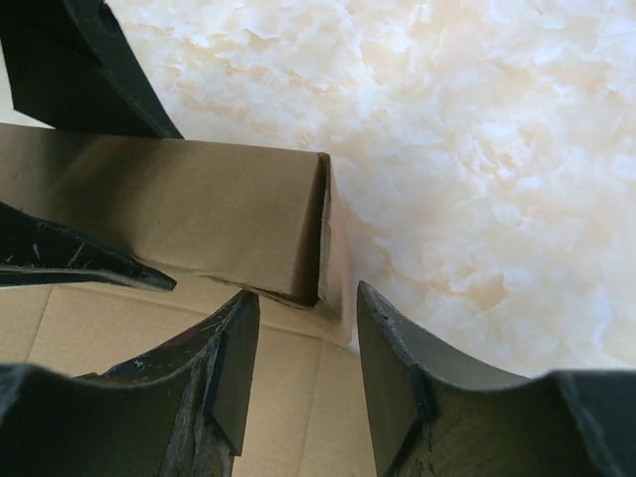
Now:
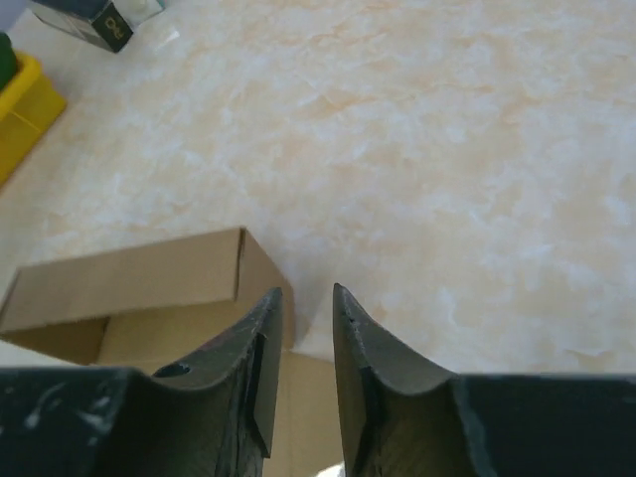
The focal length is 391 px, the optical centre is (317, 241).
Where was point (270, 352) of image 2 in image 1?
on the gripper
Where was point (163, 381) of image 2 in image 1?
on the gripper
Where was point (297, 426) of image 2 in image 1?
[332, 393]
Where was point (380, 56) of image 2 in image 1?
out of view
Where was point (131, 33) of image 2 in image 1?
out of view
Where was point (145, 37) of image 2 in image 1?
out of view
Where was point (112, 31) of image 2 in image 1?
out of view
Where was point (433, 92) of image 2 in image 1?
out of view
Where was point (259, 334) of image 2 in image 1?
on the gripper
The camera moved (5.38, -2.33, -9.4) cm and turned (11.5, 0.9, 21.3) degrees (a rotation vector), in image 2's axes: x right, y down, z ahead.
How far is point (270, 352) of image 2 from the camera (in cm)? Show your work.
Same point in image 1: it moves with the camera, so can't triangulate
Depth by eye ~ 10.1 cm
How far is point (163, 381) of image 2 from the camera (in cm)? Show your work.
Same point in image 1: it moves with the camera, so can't triangulate
Depth by eye ~ 6.4 cm
